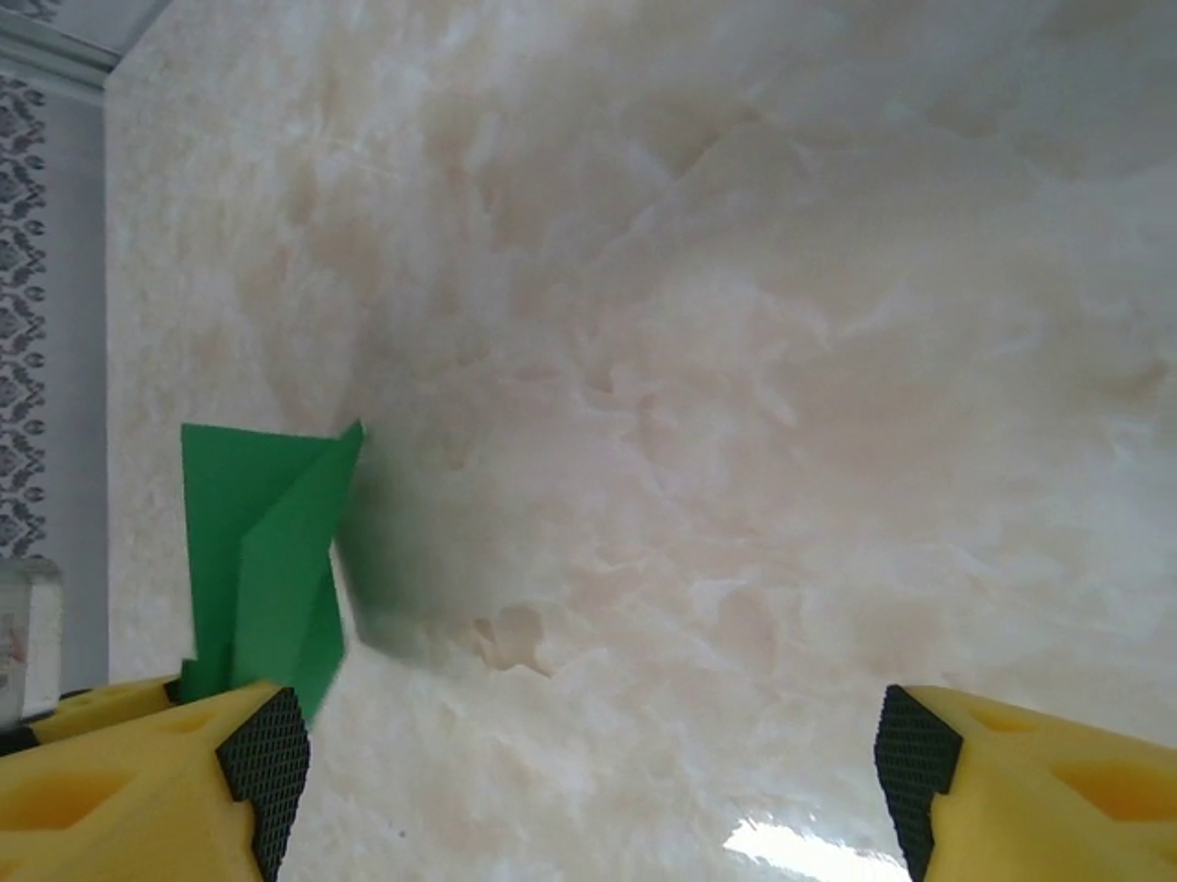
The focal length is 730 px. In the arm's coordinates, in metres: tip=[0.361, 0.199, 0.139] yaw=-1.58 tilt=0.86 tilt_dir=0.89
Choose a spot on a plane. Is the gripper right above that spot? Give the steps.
Plane: pixel (258, 552)
Where the gripper would land: (920, 598)
Error right in the picture ≈ -0.200 m
Error up in the picture ≈ 0.006 m
Picture right, in the arm's axes = (cos(yaw), sin(yaw)) = (cos(-1.58), sin(-1.58)) = (-0.009, -1.000)
Picture up, in the arm's axes = (-sin(yaw), cos(yaw)) = (1.000, -0.009)
Move = error right × picture right + error up × picture up = -0.200 × (-0.009, -1.000) + 0.006 × (1.000, -0.009) = (0.008, 0.200) m
New position = tip + move = (0.361, 0.199) + (0.008, 0.200) = (0.369, 0.399) m
Distance to move = √(0.008² + 0.200²) = 0.200 m
Lined up (within 0.02 m)? 0.200 ≥ 0.02, so no
